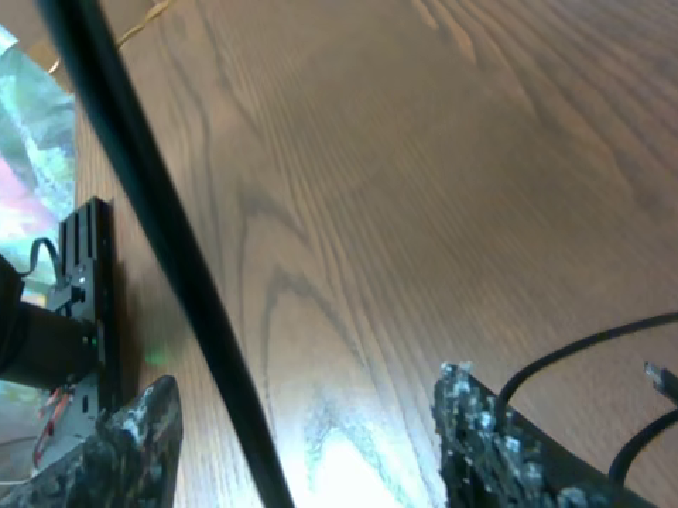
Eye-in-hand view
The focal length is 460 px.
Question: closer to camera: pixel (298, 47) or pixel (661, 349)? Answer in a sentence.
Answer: Of pixel (298, 47) and pixel (661, 349), nearest the camera position is pixel (661, 349).

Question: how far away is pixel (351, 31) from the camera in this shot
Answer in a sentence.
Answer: The depth of pixel (351, 31) is 44.9 centimeters.

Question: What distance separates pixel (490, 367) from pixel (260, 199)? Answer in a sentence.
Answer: Pixel (260, 199) lies at a distance from pixel (490, 367) of about 23.7 centimeters.

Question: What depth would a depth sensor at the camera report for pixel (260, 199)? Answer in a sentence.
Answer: The estimated depth of pixel (260, 199) from the camera is 40.3 centimeters.

